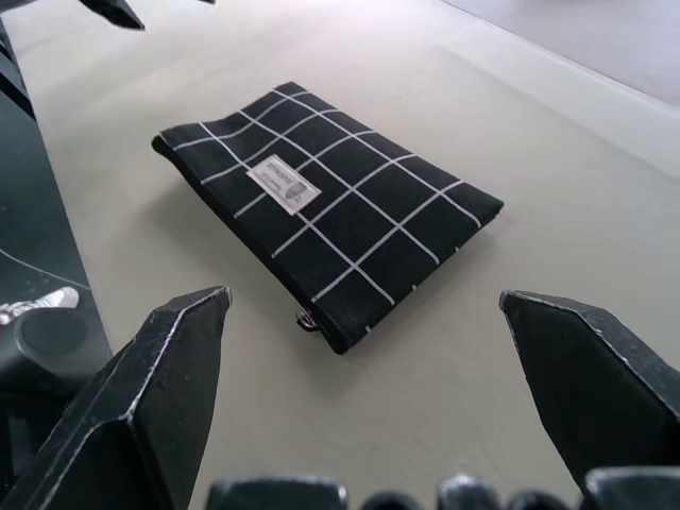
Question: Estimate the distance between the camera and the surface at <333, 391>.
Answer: 0.207 meters.

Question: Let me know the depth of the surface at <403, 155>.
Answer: 0.264 meters.

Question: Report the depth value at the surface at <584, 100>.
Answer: 0.274 meters.

